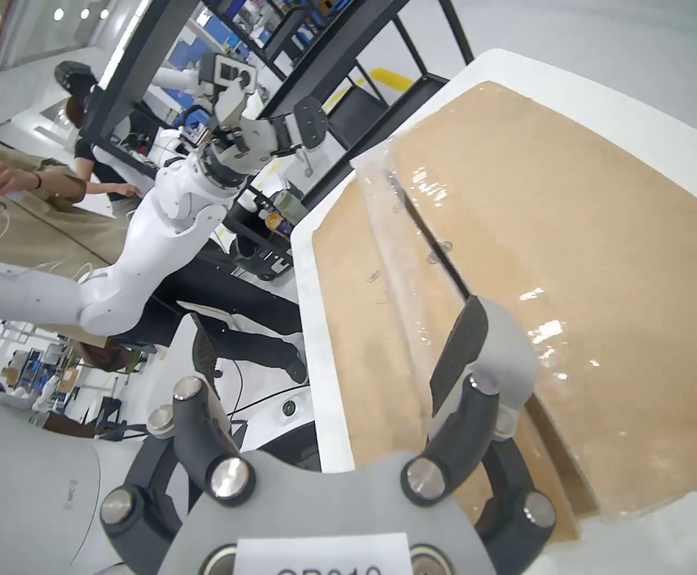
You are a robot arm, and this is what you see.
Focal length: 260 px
1. Report the depth value at the spot at <73, 527>. (Unit: millimeters) Number only.
290
2. Report the depth value at the spot at <588, 40>. (Unit: millimeters) Number only.
945
3. Report the depth value at the spot at <202, 425>. (Unit: millimeters) Number only.
69
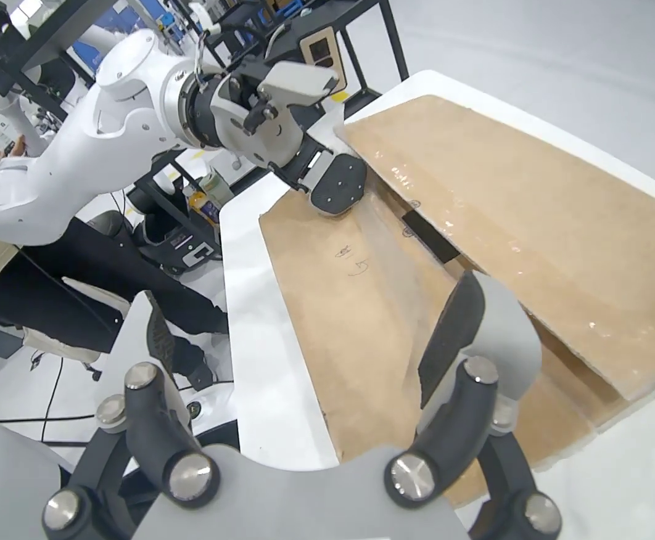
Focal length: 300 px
4. Report the depth value at the spot at <531, 39>. (Unit: millimeters) Number only.
1462
5. Report the depth value at the spot at <108, 473>. (Unit: millimeters) Number only.
68
6. Report the depth value at the spot at <591, 42>. (Unit: millimeters) Number only.
1269
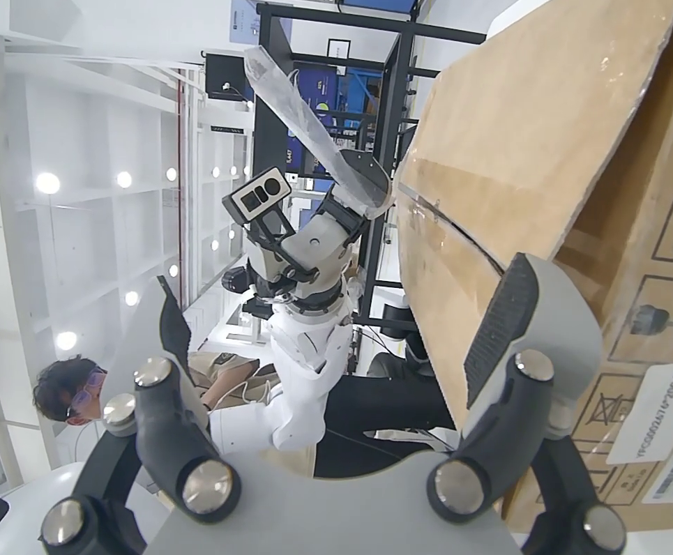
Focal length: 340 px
7. Report the depth value at the spot at <61, 551>. (Unit: millimeters) Number only.
58
8. Report the depth value at the spot at <630, 146>. (Unit: millimeters) Number only.
101
9. Report the depth value at the spot at <620, 373>. (Unit: millimeters) Number only.
127
